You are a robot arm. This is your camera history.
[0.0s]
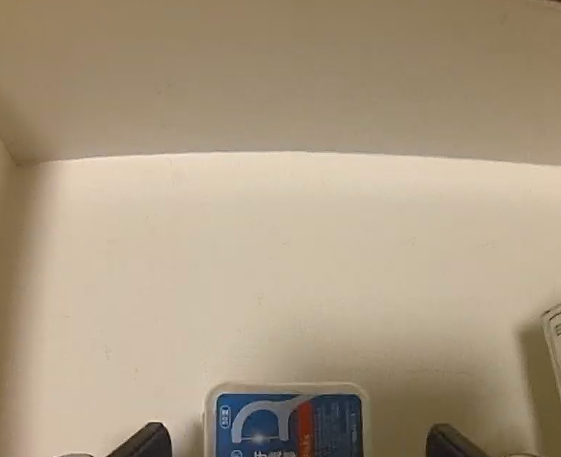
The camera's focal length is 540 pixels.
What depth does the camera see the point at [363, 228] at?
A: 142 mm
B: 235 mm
B: 235 mm
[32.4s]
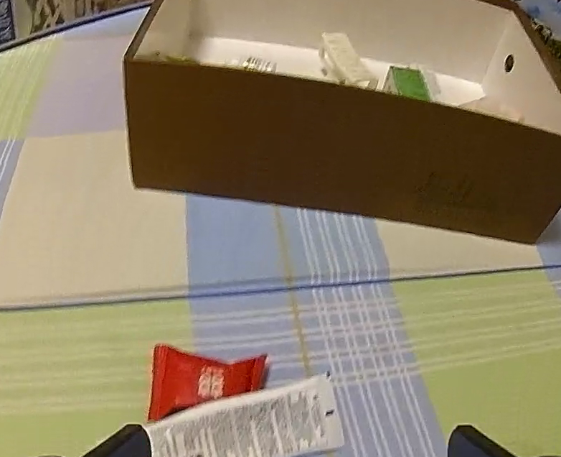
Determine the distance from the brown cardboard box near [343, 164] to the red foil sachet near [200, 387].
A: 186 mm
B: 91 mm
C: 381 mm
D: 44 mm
A: 186 mm
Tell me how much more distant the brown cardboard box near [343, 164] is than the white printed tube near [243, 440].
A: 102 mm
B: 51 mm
A: 102 mm
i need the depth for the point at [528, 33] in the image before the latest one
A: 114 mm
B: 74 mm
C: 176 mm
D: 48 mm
C: 176 mm
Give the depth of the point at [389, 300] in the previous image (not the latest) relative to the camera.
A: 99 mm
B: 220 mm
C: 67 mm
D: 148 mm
B: 220 mm
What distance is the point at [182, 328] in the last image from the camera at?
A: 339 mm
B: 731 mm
A: 339 mm
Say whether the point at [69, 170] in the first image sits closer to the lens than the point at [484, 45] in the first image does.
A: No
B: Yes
A: No
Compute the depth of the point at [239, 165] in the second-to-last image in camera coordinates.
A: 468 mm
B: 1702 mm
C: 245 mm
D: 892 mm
C: 245 mm
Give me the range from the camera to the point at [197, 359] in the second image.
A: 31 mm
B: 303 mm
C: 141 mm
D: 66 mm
B: 303 mm
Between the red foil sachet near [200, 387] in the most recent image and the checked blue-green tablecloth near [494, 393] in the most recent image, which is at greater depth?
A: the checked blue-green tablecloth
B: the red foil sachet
A: the checked blue-green tablecloth
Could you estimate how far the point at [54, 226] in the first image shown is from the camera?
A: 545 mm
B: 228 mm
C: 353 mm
B: 228 mm
